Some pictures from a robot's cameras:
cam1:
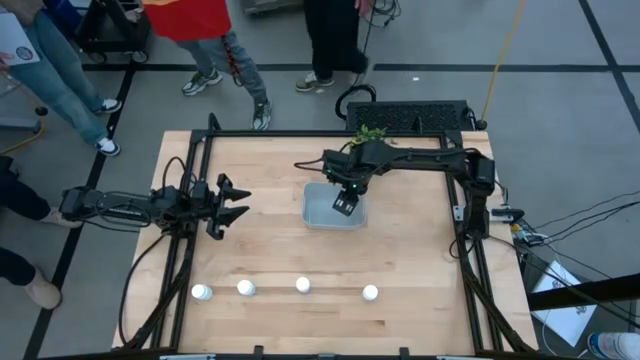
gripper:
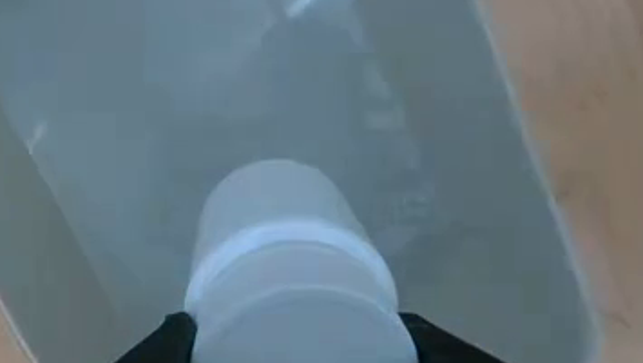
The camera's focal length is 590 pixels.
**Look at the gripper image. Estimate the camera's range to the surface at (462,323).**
0.211 m

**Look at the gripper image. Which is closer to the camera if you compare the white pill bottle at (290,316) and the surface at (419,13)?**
The white pill bottle at (290,316)

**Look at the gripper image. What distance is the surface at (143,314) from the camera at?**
0.207 m

